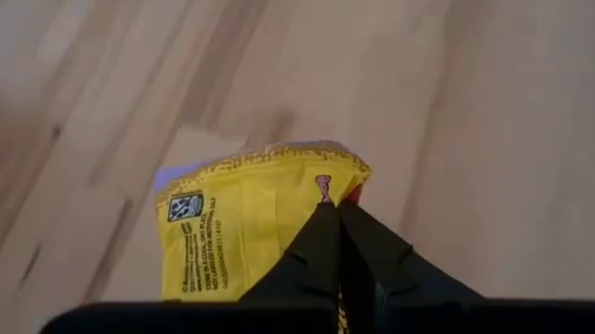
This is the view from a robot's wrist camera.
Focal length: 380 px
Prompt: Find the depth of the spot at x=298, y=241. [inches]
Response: The camera is 3.1 inches from the spot at x=298, y=241.

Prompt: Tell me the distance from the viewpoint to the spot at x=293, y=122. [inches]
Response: The spot at x=293, y=122 sits about 8.5 inches away.

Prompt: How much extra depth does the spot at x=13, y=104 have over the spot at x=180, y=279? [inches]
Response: Around 4.5 inches deeper.

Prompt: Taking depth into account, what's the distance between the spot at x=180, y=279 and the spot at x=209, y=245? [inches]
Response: Looks like 0.6 inches.

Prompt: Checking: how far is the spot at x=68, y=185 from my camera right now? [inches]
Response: The camera is 8.6 inches from the spot at x=68, y=185.

